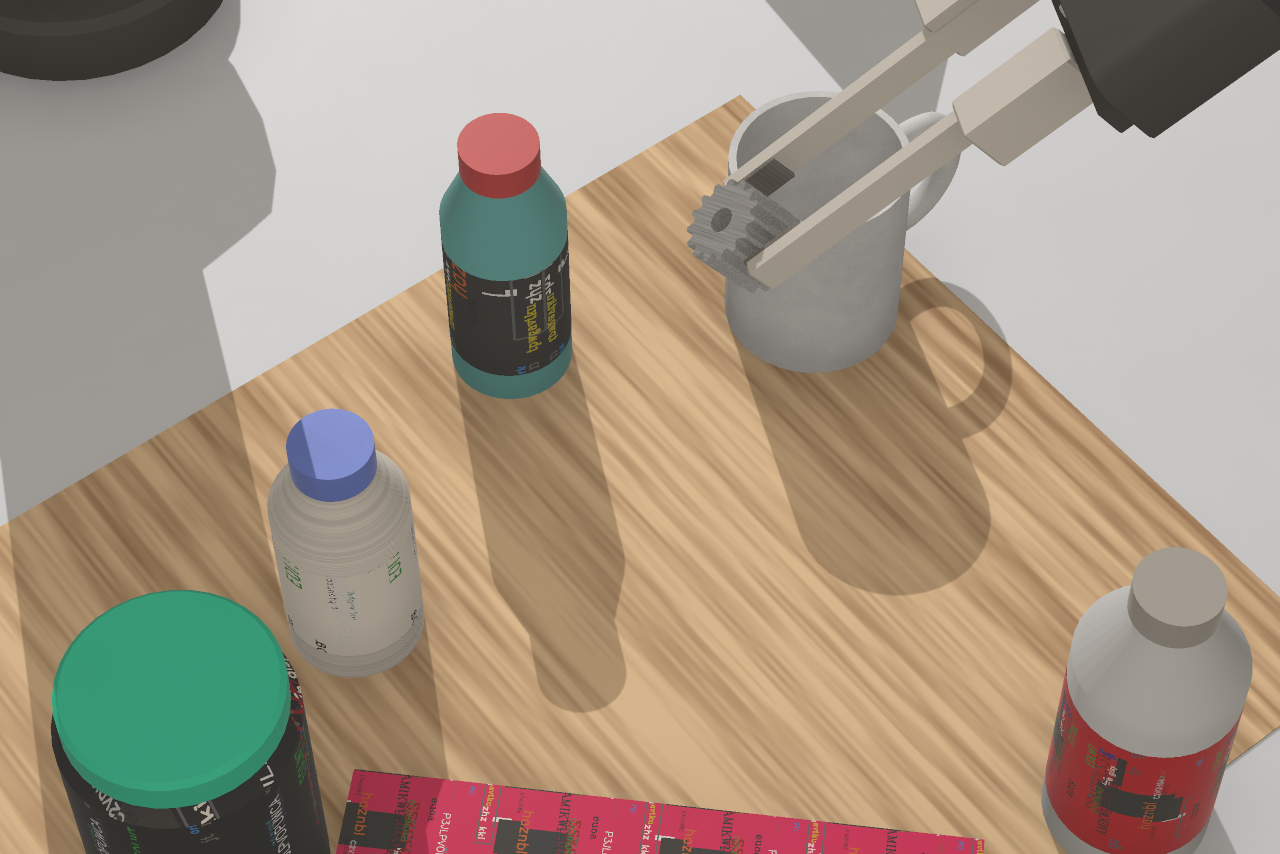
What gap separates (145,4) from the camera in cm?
125.2

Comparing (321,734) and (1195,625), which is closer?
(1195,625)

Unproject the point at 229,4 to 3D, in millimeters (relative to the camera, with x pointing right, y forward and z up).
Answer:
(-178, 1299, 183)

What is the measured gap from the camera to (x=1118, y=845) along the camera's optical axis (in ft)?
3.374

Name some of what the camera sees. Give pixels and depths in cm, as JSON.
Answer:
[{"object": "jar", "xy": [185, 733], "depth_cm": 93.7}, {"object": "bottle", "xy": [1147, 712], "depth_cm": 96.5}]

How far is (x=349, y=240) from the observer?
1.220 meters

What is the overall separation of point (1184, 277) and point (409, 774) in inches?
14.85

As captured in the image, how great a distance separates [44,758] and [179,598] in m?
0.142

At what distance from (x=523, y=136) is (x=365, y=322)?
140 mm

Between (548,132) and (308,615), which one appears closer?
(308,615)

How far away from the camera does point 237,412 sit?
1.168 meters

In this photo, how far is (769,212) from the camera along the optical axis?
3.023 feet

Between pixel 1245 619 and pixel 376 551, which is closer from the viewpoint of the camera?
pixel 376 551

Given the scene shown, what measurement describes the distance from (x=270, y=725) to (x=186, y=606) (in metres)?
0.053

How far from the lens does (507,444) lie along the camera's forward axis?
1158 mm

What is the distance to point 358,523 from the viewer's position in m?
1.030

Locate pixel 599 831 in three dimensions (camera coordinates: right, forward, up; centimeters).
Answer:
(-1.4, 103.6, -13.9)

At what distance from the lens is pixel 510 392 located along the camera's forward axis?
116.7 cm
